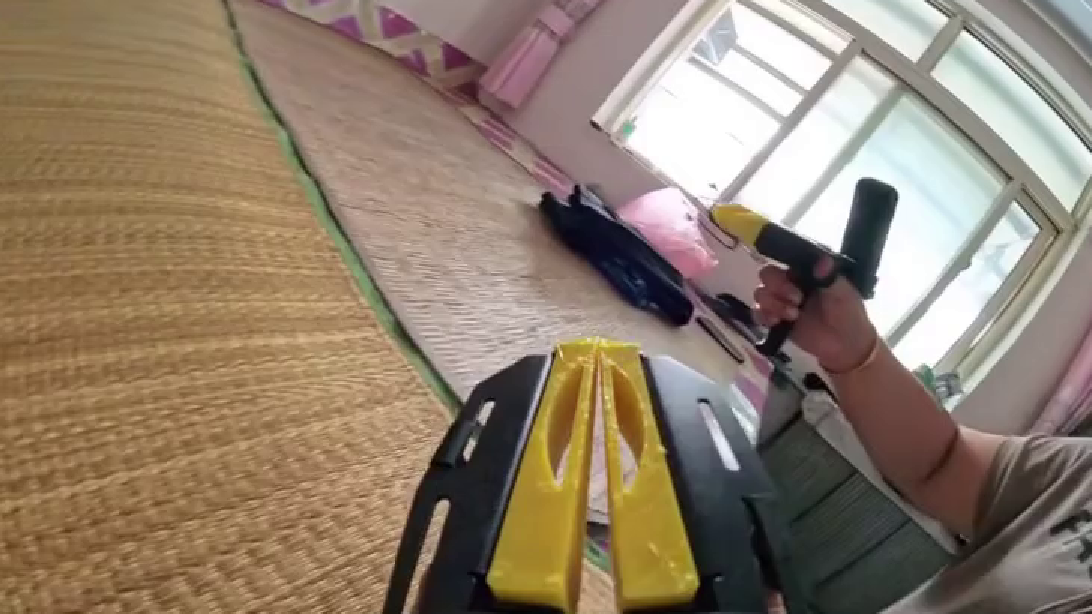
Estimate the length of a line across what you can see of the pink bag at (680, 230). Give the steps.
Real span: about 43.1 cm
Edges: (640, 195), (716, 263)
Span in the image = sqrt((716 - 640)^2 + (263 - 195)^2) = 102 px
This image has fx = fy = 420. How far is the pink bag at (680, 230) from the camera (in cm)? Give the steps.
Depth = focal length * real span / span in the image = 420 * 43.1 / 102 = 177.5 cm
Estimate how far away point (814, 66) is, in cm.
206.3
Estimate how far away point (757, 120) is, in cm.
224.4
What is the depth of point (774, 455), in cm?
191.7
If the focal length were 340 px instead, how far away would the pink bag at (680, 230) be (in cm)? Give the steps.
Depth = focal length * real span / span in the image = 340 * 43.1 / 102 = 143.7 cm
